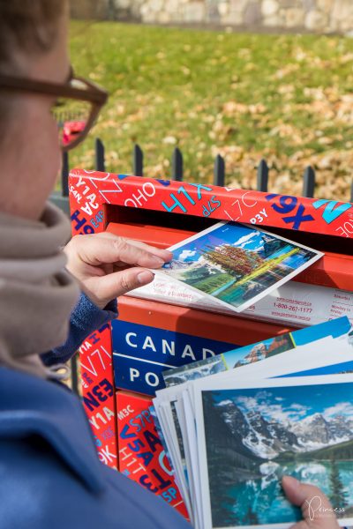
Operator: Is it the eyeglasses lens at pixel <71, 116> or the sticker on mailbox at pixel <154, 353> that's farther from the camera?
[1] the sticker on mailbox
[2] the eyeglasses lens
Robot: 1
Operator: So how far away from us is the postcard at pixel <256, 352> in this picture?
[1] 499 cm
[2] 148 cm
[3] 81 cm
[4] 272 cm
Robot: 3
Operator: How long is the flower photo postcard at pixel <236, 263>, as best you can tell?
[1] 5 cm
[2] 8 cm
[3] 13 cm
Robot: 3
Operator: What is the distance between the camera and the flower photo postcard at pixel <236, 263>?
[1] 83 cm
[2] 130 cm
Robot: 1
